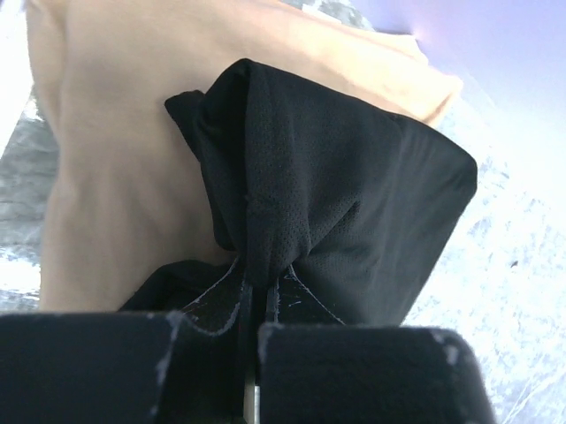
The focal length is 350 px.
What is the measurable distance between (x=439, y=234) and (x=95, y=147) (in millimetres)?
252

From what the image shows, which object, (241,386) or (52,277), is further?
(52,277)

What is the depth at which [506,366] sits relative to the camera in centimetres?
49.2

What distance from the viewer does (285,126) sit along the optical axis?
129mm

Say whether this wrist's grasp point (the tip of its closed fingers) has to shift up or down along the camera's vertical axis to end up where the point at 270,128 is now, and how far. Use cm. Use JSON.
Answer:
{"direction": "up", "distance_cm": 4.9}

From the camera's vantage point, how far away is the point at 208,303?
0.09 metres

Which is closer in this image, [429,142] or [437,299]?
[429,142]

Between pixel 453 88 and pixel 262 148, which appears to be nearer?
pixel 262 148

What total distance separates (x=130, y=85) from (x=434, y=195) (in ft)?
0.72

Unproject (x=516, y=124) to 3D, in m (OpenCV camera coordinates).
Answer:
(0.205, -0.078, 0.300)

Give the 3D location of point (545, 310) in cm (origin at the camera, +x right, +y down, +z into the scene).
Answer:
(39.5, 14.5, 51.3)

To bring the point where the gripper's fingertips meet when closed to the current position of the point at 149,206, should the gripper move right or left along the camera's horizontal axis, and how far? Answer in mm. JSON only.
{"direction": "left", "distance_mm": 65}

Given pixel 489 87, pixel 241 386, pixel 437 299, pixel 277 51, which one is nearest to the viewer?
pixel 241 386

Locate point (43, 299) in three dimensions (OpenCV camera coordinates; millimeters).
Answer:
(-123, 44, 177)

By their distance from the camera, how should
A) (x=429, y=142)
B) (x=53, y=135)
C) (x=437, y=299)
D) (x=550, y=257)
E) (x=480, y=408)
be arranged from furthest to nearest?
(x=550, y=257)
(x=437, y=299)
(x=429, y=142)
(x=53, y=135)
(x=480, y=408)

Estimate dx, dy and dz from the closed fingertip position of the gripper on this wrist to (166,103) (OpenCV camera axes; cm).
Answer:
(-5.1, -7.3, 2.2)

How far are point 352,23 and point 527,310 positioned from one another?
1.544 ft

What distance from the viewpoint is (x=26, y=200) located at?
6.53 inches

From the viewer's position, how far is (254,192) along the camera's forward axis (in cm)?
11.9

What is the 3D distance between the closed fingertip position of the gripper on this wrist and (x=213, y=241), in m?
0.06

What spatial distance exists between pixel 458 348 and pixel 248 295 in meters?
0.07

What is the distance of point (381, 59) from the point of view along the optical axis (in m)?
0.24

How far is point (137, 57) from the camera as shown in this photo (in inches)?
6.26

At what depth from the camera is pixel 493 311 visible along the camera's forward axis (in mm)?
433

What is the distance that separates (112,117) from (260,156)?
0.09 meters

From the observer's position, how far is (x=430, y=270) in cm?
29.3

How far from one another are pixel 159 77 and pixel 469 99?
258 mm
